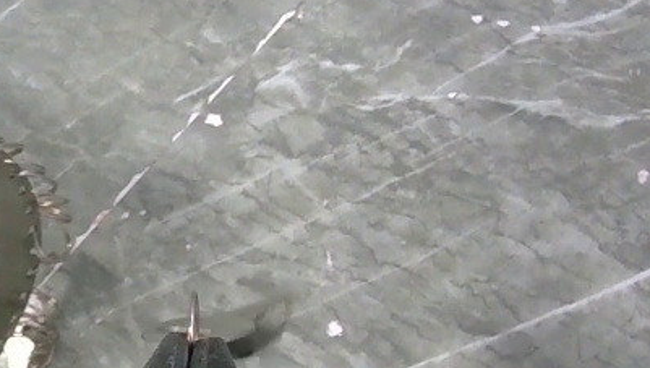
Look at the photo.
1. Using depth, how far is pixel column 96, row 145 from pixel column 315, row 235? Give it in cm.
11.9 centimetres
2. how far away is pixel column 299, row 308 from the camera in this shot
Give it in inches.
11.6 inches
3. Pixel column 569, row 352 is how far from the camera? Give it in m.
0.272 metres
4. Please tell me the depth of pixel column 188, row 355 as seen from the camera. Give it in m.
0.124 metres
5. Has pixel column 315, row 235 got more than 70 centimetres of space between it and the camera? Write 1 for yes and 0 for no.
0
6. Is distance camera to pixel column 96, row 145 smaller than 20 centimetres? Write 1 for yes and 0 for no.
0
